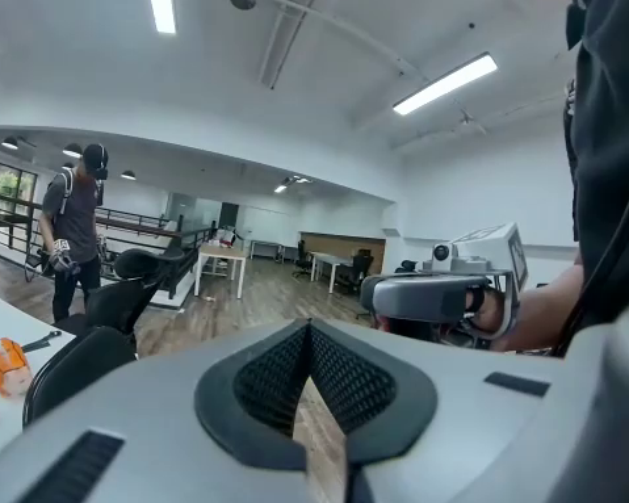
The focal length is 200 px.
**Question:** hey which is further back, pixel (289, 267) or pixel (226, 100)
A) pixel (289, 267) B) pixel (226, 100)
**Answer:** A)

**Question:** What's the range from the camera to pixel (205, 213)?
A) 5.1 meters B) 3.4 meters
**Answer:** A)

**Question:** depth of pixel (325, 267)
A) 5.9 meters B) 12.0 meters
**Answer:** A)

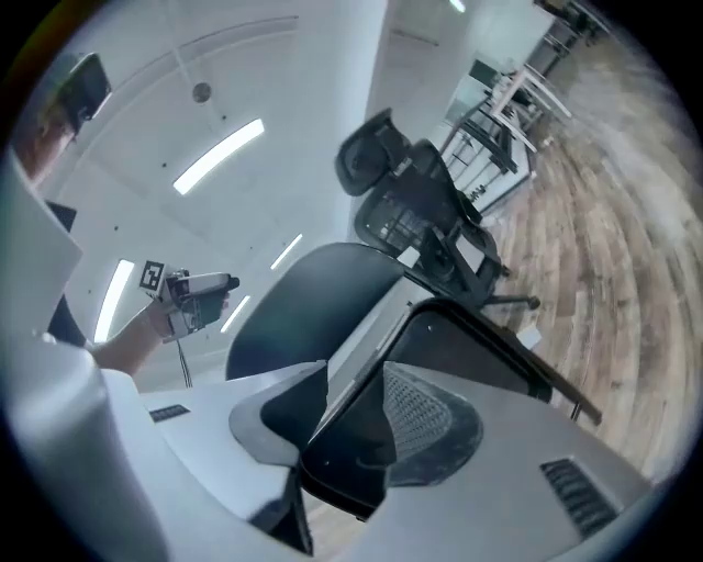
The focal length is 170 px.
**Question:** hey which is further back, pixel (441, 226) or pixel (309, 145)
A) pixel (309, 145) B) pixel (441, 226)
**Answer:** A)

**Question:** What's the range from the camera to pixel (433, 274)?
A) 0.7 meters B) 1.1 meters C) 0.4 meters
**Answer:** A)

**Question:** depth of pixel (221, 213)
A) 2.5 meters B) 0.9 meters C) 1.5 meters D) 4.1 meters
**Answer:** A)

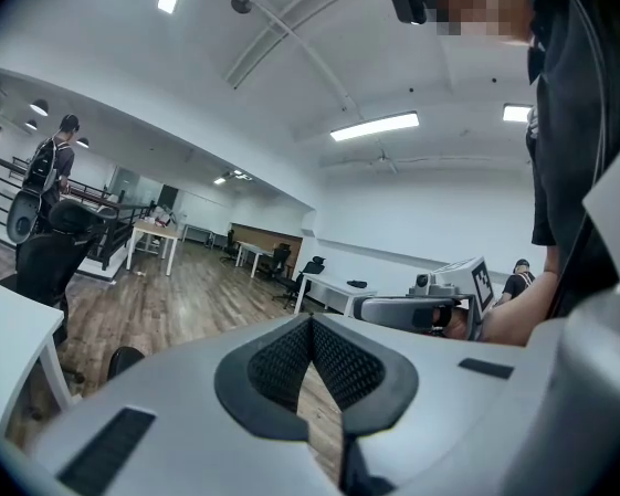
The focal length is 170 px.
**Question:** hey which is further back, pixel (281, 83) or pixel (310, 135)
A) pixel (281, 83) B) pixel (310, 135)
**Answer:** B)

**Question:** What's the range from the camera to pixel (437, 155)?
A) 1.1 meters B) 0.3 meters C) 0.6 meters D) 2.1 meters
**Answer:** D)

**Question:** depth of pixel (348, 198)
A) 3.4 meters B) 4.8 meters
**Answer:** A)

